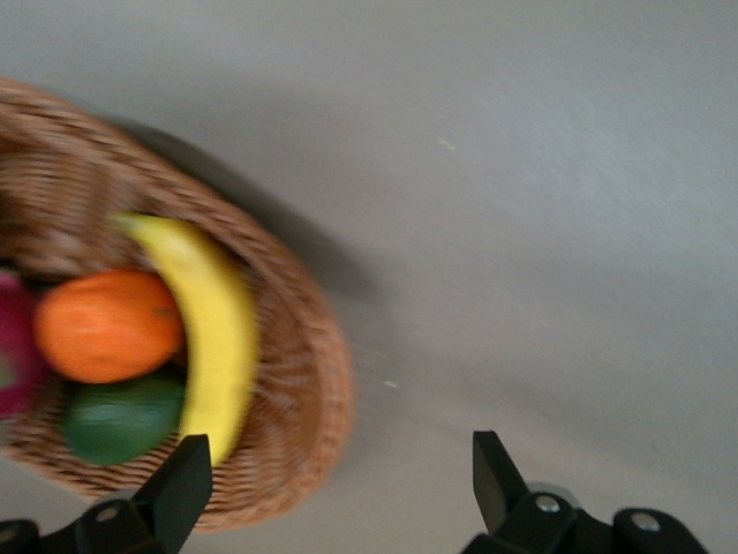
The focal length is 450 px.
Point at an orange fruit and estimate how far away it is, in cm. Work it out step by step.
Position in the image: (108, 326)
Edges: (94, 274), (121, 380)
Size in pixels = √((121 − 94)² + (380 − 274)²) = 109 px
Physical size ≈ 6.8 cm
Distance = focal length × physical size ÷ size in pixels = 450 × 6.8 ÷ 109 = 28.1 cm
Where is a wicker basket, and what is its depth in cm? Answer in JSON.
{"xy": [73, 170], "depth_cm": 29.2}
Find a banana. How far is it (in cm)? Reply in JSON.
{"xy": [213, 299], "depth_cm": 27.3}
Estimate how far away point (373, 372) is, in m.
0.339
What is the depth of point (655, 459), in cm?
35.1
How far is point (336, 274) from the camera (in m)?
0.316
